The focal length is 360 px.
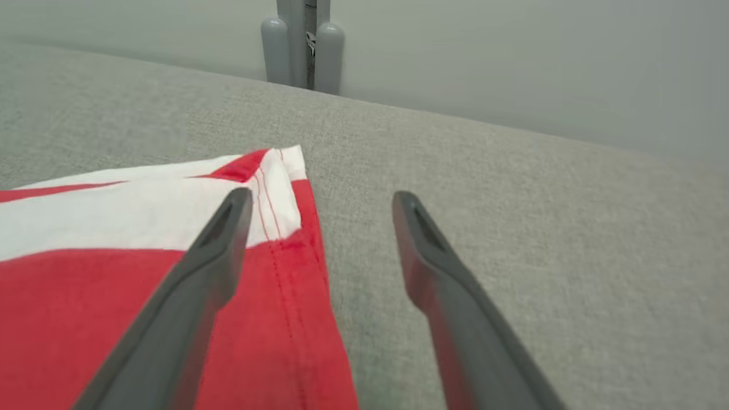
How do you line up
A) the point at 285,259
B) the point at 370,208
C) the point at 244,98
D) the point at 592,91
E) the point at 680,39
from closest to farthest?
the point at 285,259 < the point at 370,208 < the point at 244,98 < the point at 680,39 < the point at 592,91

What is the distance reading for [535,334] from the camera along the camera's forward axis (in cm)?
16.3

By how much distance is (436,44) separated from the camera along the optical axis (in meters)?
0.458

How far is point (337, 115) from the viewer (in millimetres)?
234

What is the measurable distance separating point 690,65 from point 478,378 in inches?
22.23

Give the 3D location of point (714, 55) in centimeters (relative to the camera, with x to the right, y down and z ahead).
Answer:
(40.8, -17.4, 42.9)

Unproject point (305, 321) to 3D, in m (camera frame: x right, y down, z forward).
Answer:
(-0.024, 0.047, 0.147)

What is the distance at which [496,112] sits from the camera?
535mm

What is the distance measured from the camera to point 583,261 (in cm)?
19.0

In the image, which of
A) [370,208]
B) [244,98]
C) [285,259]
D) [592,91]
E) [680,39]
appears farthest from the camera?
[592,91]

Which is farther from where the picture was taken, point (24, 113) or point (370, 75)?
point (370, 75)

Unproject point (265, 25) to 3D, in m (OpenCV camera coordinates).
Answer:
(-0.131, -0.239, 0.451)

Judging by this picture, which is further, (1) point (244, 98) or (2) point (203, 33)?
(2) point (203, 33)

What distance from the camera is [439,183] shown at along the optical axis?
208 mm

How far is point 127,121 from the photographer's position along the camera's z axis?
0.656 feet

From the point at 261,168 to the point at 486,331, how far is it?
0.486 ft

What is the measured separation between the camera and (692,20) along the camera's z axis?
0.399 m

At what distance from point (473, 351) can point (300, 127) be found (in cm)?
18.0

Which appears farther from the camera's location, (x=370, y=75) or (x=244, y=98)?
(x=370, y=75)

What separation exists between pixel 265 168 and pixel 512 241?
13.3cm

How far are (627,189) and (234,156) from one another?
0.774ft

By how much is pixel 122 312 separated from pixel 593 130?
0.607 m

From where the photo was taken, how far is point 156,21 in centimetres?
45.6
